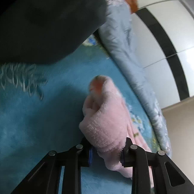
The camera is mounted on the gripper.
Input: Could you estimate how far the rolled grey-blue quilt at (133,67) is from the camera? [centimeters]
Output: 52.6 centimeters
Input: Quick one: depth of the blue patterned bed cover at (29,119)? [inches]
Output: 4.1 inches
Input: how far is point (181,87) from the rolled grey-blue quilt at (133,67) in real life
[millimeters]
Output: 1666 millimeters
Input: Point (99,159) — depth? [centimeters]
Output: 16.2 centimeters
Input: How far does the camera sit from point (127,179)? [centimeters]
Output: 18.8 centimeters
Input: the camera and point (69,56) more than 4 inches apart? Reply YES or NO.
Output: YES
